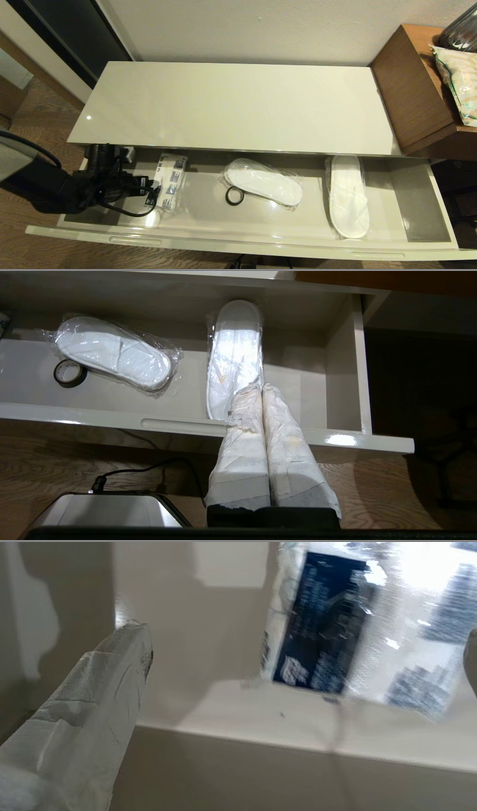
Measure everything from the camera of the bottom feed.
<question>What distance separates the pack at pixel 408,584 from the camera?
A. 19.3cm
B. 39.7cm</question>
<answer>A</answer>
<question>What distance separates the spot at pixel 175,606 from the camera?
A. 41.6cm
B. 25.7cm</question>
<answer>B</answer>
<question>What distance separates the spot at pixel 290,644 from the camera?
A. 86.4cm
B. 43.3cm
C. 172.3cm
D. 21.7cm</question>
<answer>D</answer>
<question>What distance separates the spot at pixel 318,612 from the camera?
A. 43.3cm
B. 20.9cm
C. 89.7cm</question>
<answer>B</answer>
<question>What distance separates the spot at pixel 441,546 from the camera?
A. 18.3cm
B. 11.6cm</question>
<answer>A</answer>
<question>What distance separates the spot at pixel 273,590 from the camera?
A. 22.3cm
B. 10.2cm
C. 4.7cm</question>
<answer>A</answer>
